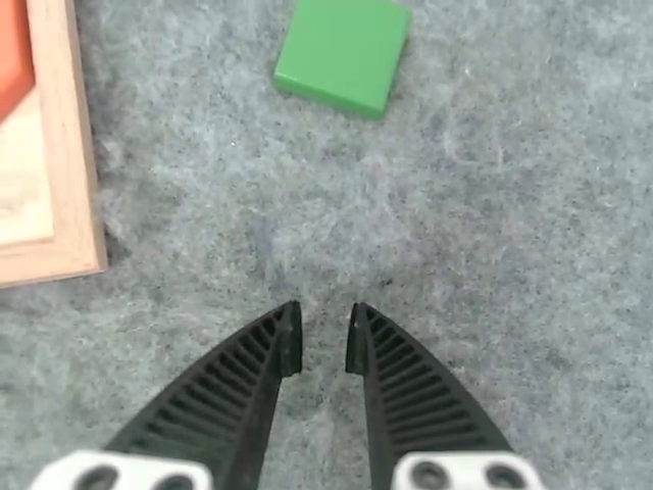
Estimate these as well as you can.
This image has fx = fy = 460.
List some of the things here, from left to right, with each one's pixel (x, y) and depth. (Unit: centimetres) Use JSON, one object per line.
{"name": "red block", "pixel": [16, 69], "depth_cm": 12.6}
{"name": "wooden tray", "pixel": [50, 229], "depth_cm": 13.2}
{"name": "green square block", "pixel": [346, 54], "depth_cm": 14.3}

